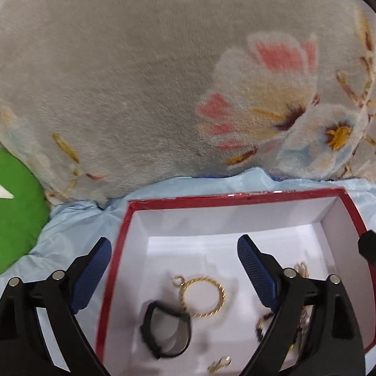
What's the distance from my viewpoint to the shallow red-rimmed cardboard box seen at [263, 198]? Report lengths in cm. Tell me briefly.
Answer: Roughly 21.5 centimeters from the viewpoint.
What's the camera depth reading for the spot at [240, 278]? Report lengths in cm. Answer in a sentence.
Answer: That's 22.0 centimeters.
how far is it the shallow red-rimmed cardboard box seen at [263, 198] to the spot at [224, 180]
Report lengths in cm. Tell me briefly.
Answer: Around 6.8 centimeters.
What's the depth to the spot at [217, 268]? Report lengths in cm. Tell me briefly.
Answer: 23.5 centimeters, roughly.
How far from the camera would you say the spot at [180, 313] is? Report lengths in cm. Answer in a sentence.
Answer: The camera is 16.6 centimeters from the spot at [180, 313].
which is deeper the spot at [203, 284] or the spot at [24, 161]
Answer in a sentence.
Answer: My answer is the spot at [24, 161].
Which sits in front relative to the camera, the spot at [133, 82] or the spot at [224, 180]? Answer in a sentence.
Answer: The spot at [133, 82] is nearer the lens.
